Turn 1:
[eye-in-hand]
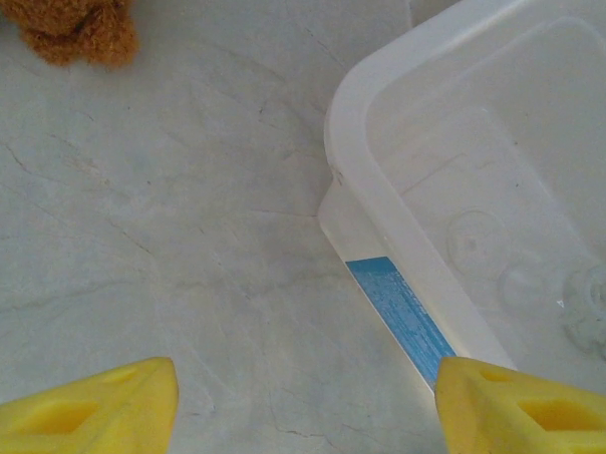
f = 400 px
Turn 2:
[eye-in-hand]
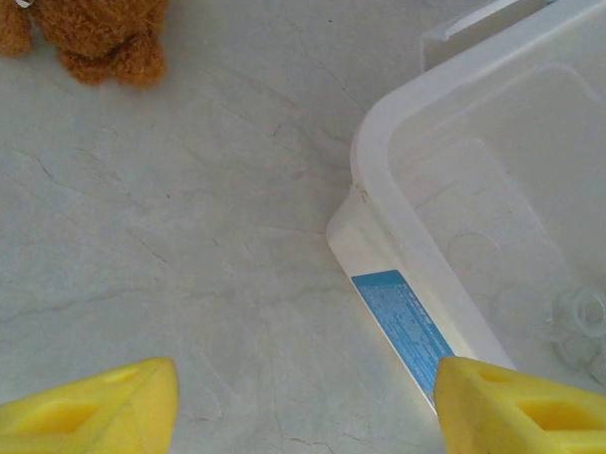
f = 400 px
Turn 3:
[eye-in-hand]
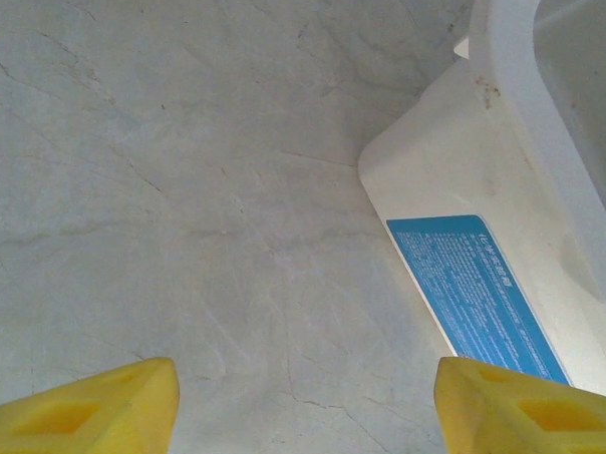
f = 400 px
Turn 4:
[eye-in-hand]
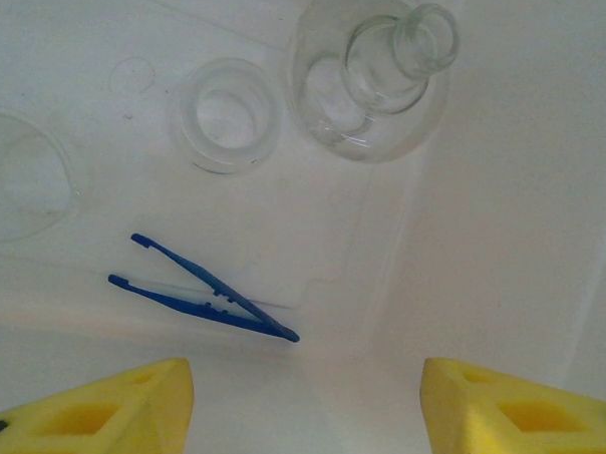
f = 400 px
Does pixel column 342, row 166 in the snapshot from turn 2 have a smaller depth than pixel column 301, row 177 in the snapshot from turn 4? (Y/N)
N
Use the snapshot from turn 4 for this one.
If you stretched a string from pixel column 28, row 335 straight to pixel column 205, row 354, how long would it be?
3.4 in
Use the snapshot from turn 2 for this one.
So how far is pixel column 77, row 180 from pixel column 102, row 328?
4.4 in
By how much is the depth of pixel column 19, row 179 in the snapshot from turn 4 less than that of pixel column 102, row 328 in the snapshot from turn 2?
3.8 in
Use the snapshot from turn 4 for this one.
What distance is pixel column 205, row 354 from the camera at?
8.7 in
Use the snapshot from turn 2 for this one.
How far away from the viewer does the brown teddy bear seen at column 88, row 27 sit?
10.3 in
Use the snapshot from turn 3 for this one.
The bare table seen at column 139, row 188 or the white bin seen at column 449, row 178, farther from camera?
the bare table
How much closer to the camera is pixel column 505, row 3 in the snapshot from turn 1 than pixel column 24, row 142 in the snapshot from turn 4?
1.1 in
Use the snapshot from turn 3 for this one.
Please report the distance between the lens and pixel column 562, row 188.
3.8 in
